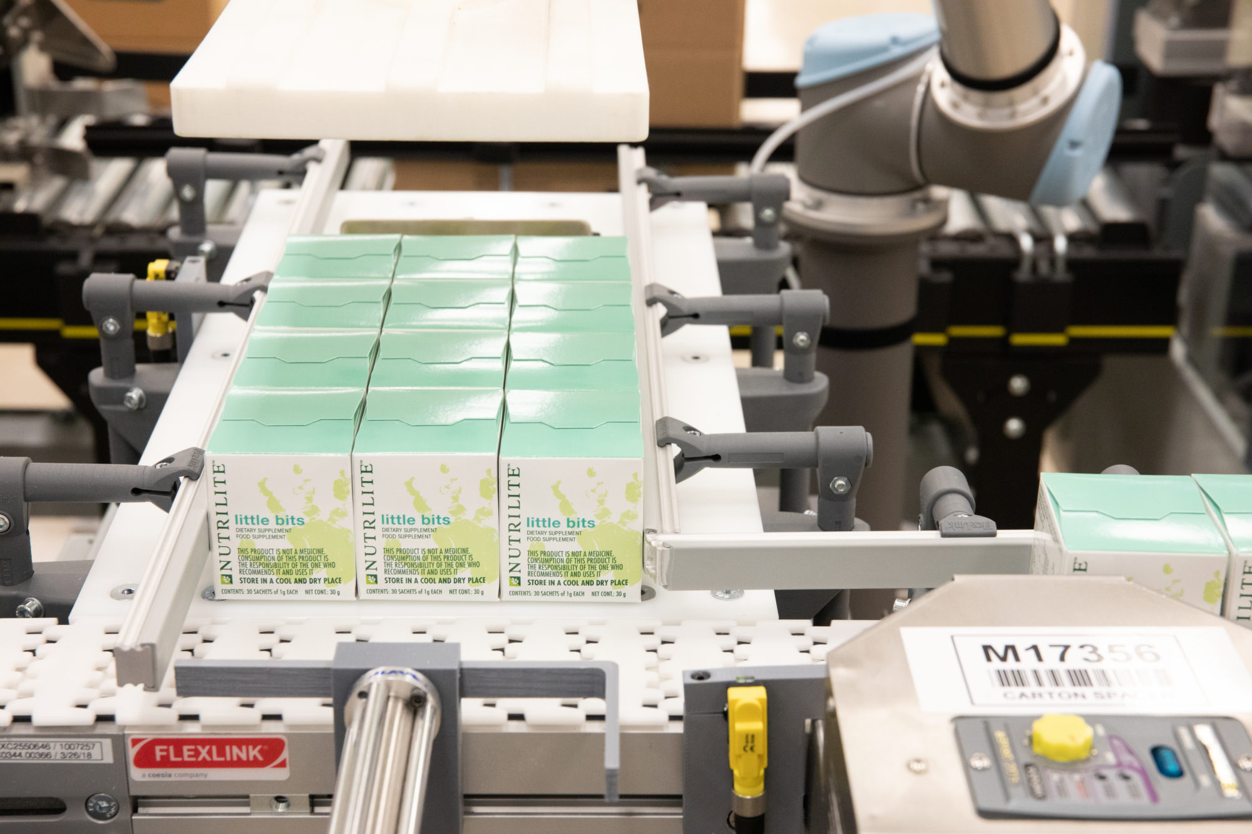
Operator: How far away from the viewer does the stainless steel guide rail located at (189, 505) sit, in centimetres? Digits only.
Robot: 120.4
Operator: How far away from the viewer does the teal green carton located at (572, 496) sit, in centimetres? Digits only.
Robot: 120.1
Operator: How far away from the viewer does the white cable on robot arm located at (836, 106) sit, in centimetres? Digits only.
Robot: 182.5
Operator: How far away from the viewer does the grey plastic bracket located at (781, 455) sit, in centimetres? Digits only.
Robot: 127.2
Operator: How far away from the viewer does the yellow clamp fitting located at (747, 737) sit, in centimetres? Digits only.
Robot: 108.9
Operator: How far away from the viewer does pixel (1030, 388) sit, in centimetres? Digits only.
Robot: 230.7
